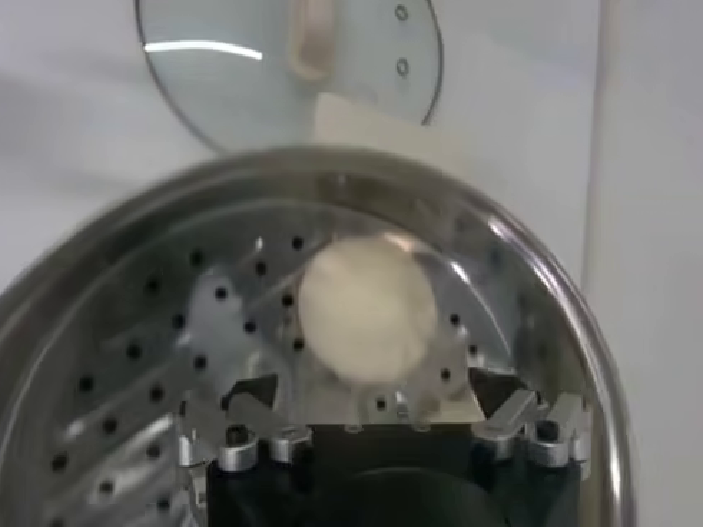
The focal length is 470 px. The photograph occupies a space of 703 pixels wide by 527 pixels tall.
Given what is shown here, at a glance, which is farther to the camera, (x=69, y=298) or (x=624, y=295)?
(x=624, y=295)

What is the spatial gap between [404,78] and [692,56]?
32.5cm

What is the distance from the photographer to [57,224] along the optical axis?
0.36 metres

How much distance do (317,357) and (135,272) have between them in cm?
10.3

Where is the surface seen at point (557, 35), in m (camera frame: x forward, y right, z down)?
(0.534, 0.234, -0.259)

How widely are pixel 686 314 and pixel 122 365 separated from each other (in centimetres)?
55.1

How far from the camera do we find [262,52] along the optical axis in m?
0.42

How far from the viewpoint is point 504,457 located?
0.15m

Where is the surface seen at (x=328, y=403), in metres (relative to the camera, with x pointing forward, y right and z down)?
(0.272, -0.013, 0.081)

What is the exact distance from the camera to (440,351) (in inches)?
10.99

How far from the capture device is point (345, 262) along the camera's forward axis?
24.2cm

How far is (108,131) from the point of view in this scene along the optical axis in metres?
0.38

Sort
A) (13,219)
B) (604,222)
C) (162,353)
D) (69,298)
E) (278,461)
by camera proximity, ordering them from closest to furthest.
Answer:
(278,461)
(69,298)
(162,353)
(13,219)
(604,222)

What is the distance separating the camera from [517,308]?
10.32 inches

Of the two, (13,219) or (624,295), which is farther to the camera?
(624,295)

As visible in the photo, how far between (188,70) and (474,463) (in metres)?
0.39

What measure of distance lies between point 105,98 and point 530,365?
0.38 metres

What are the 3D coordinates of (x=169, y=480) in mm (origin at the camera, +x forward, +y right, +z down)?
(236, -92, 110)

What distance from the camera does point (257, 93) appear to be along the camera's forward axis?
417 millimetres

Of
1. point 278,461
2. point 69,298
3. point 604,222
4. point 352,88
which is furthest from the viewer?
point 604,222

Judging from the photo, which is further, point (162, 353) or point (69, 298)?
point (162, 353)

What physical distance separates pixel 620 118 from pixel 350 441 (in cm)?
53.4

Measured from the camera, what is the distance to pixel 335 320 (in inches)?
9.35
